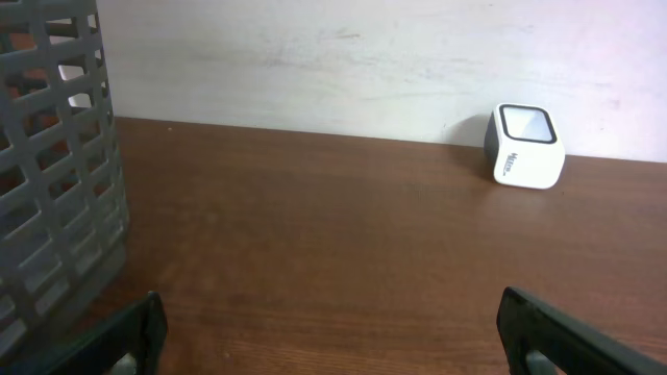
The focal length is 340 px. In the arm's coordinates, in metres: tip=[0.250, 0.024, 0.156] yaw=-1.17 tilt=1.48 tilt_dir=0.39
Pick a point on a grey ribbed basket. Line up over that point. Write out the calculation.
Grey ribbed basket: pixel (64, 206)
Spot straight below the gripper: below the image
Error right in the image ≈ -0.181 m
Error up in the image ≈ 0.124 m
Image right, in the arm's axes = (cos(yaw), sin(yaw)) = (cos(-1.17), sin(-1.17)) = (0.390, -0.921)
Image up, in the arm's axes = (-sin(yaw), cos(yaw)) = (0.921, 0.390)
Move = error right × image right + error up × image up = -0.181 × (0.390, -0.921) + 0.124 × (0.921, 0.390) = (0.044, 0.215) m
Target = tip + move = (0.250, 0.024) + (0.044, 0.215) = (0.294, 0.239) m
Length of the move = √(0.044² + 0.215²) = 0.219 m
Lined up to begin with (within 0.02 m)? 0.219 ≥ 0.02, so no
